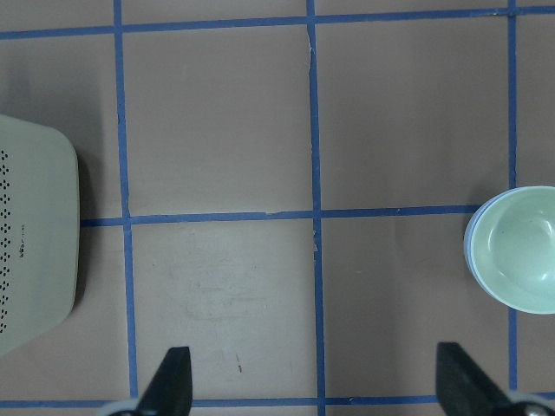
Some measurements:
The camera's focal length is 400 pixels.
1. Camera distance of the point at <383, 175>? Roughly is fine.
The depth is 50 centimeters.
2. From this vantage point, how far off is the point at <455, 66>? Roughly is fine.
It's 49 centimeters away.
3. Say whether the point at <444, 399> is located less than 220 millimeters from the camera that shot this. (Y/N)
Y.
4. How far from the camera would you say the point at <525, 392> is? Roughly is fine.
50 centimeters from the camera.
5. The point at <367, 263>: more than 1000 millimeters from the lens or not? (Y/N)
N.
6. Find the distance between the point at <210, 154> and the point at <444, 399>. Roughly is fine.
Just about 41 centimeters.
